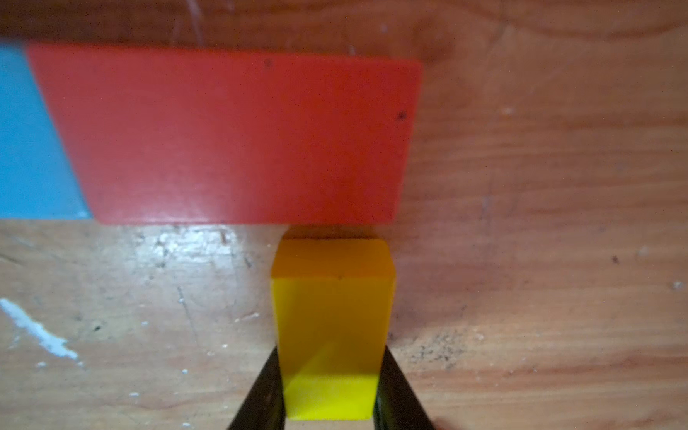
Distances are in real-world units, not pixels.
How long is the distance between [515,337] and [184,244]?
12.4 centimetres

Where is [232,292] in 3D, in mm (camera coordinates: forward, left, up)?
(81, 35, -23)

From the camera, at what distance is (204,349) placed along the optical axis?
9.1 cm

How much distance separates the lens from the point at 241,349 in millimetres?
93

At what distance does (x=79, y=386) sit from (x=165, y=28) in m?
0.12

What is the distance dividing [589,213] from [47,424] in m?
0.21

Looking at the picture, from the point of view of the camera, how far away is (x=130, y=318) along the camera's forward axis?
81 millimetres

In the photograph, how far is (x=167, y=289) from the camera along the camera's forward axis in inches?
3.05

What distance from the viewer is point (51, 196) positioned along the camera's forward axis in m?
0.05

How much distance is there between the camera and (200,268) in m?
0.07

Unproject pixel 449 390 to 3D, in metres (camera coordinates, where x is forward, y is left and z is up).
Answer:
(0.120, -0.047, -0.073)

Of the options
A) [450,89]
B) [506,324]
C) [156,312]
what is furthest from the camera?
[506,324]

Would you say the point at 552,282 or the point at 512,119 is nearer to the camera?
the point at 512,119

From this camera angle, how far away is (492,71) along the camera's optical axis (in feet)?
0.20

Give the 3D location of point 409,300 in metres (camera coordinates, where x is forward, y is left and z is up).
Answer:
(0.091, -0.022, -0.027)

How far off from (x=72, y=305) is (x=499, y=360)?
0.516 ft

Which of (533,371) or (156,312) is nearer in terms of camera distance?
(156,312)

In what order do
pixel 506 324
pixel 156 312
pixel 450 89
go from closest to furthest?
pixel 450 89 < pixel 156 312 < pixel 506 324

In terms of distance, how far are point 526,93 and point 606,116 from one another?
24 millimetres

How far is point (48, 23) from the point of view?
0.05 m

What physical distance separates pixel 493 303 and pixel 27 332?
157 mm

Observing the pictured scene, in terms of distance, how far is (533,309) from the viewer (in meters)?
0.10

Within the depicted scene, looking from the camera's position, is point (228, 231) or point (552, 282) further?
point (552, 282)
